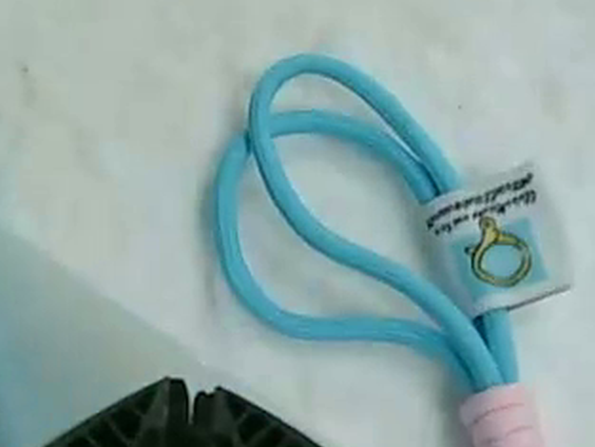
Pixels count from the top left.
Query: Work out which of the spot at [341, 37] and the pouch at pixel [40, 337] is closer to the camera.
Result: pouch at pixel [40, 337]
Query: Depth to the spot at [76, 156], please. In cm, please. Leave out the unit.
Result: 27.9
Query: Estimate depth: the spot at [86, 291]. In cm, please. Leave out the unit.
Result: 25.7
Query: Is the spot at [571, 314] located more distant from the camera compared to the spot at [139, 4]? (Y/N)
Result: N
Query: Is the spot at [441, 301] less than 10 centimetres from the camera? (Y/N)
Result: N
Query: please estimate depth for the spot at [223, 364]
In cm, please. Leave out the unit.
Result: 25.0
